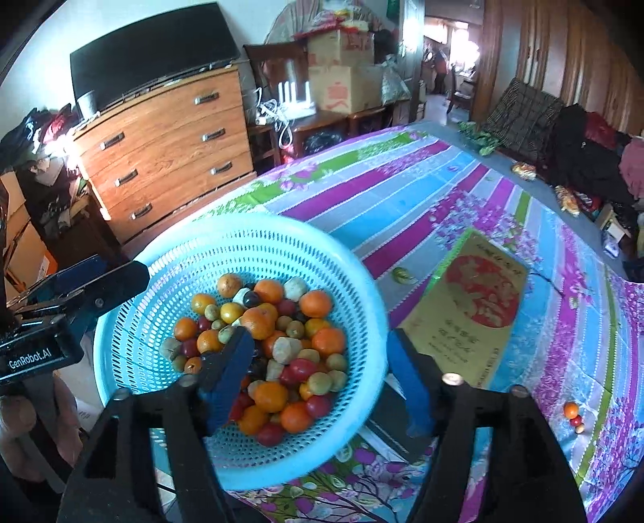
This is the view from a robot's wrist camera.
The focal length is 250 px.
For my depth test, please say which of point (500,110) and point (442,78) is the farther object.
point (442,78)

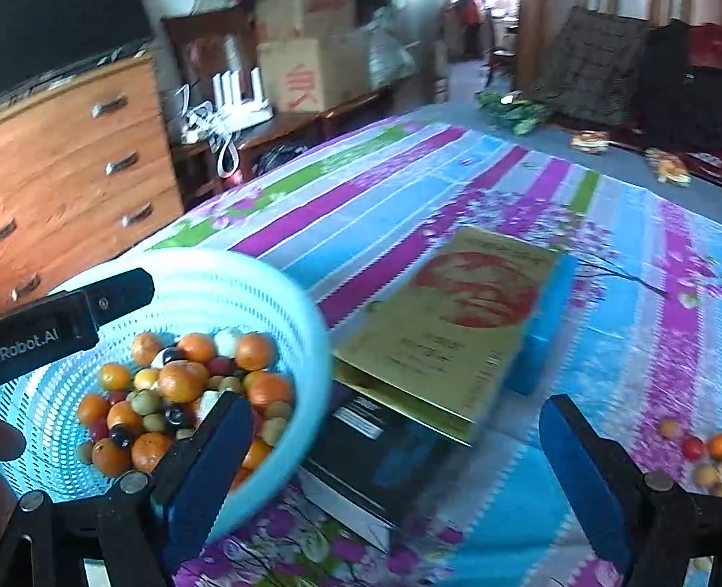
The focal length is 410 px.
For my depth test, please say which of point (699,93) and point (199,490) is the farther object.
point (699,93)

